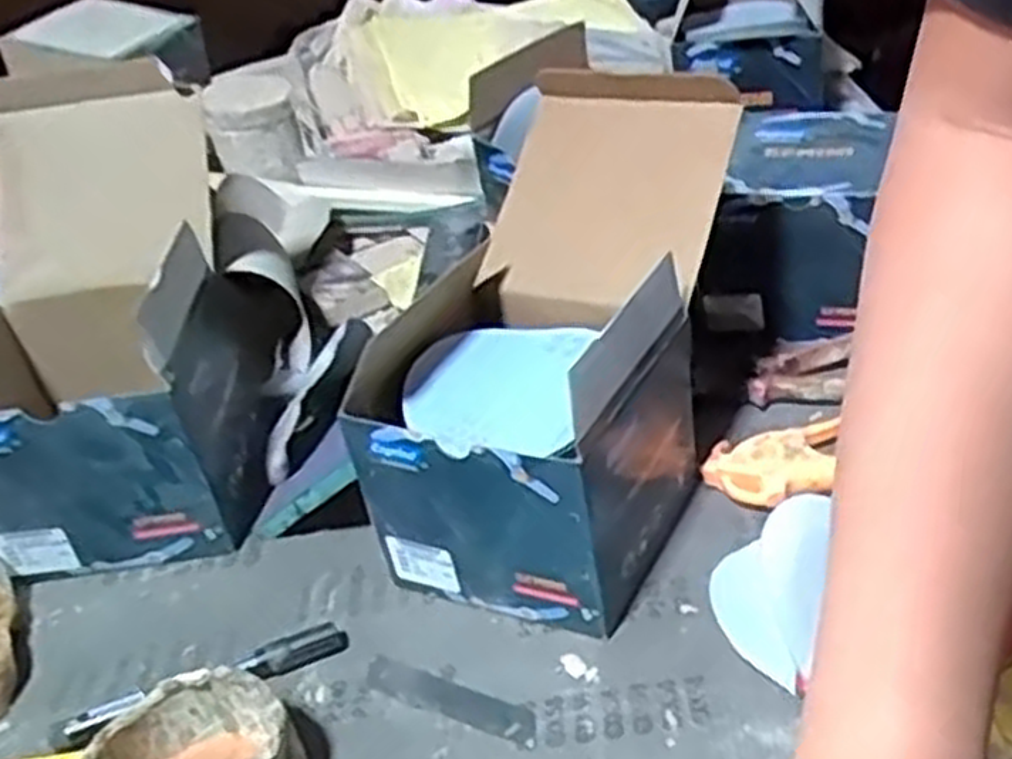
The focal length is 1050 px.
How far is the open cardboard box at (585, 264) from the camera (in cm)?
55.9
